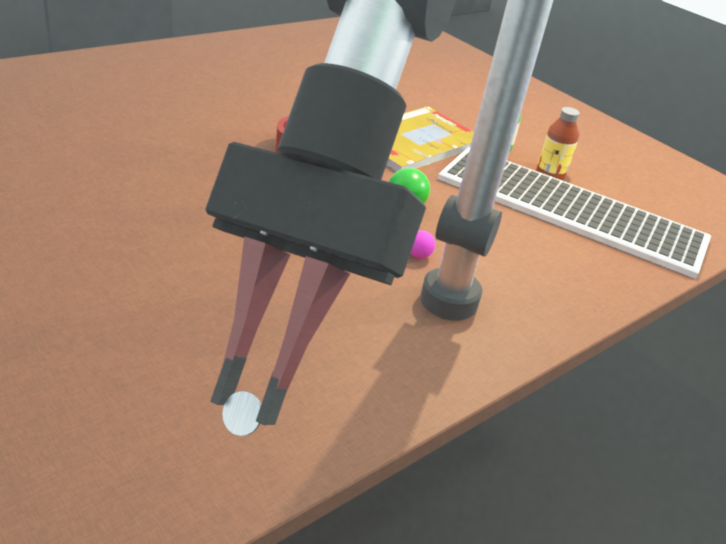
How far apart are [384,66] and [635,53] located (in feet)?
14.183

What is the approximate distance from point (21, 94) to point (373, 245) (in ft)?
3.738

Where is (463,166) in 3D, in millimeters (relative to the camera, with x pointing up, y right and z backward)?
(181, 173, -1286)

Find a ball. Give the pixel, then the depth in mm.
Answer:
(423, 245), 1048 mm

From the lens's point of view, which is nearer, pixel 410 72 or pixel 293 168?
pixel 293 168

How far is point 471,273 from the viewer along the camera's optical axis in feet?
3.117

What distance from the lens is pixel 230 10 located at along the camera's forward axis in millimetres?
3968

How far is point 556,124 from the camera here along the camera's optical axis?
1.280 m

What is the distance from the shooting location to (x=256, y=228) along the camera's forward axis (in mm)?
430

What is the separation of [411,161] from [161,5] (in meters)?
2.362

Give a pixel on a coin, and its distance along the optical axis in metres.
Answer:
[241, 413], 0.433 metres

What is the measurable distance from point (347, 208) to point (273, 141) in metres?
0.924

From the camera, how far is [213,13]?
12.796ft

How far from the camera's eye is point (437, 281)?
97.7 cm

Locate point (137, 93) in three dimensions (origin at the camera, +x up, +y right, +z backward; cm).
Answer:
(32.9, -41.6, -137.9)

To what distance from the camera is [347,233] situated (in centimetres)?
40.7

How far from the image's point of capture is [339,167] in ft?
1.359

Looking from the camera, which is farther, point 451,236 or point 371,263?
point 451,236

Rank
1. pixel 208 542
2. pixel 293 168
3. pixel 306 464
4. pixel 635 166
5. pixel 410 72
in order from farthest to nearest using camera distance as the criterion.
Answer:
1. pixel 410 72
2. pixel 635 166
3. pixel 306 464
4. pixel 208 542
5. pixel 293 168
